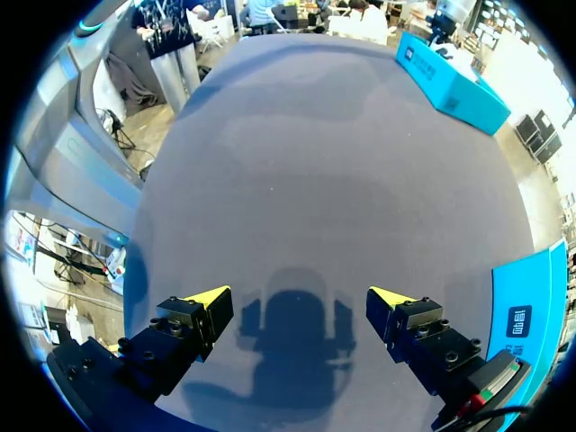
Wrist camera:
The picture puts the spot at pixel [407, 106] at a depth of 0.332 m.
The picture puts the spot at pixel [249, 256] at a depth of 0.220 m.
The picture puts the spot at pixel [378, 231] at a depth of 0.231 m.
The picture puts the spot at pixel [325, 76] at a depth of 0.363 m.
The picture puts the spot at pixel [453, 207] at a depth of 0.244 m.
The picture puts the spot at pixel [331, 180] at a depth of 0.256 m.
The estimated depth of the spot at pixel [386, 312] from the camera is 0.078 m.
